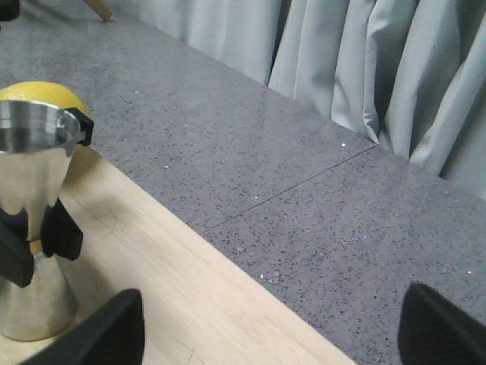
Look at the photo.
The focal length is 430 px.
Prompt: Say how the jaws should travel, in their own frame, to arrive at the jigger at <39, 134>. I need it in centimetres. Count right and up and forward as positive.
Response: -10.6, 3.1, 9.4

